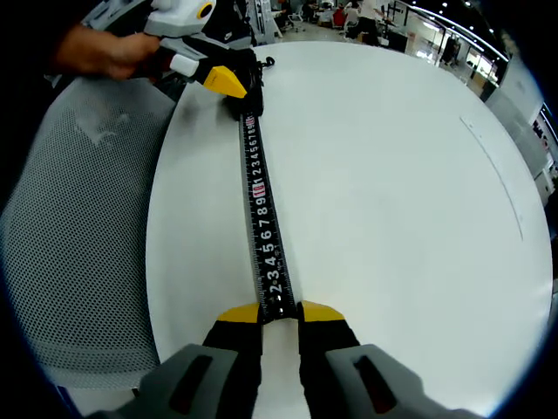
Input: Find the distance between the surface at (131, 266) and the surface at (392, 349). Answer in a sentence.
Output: The surface at (392, 349) lies at a distance from the surface at (131, 266) of about 27 centimetres.
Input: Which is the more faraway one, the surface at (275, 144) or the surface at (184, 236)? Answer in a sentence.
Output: In this photo, of the surface at (275, 144) and the surface at (184, 236), the more distant one is the surface at (275, 144).
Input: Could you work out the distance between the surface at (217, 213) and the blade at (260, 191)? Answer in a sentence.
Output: The surface at (217, 213) and the blade at (260, 191) sit about 5 centimetres from each other.
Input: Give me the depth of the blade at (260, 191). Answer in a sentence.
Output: The z-distance from the camera to the blade at (260, 191) is 15 centimetres.
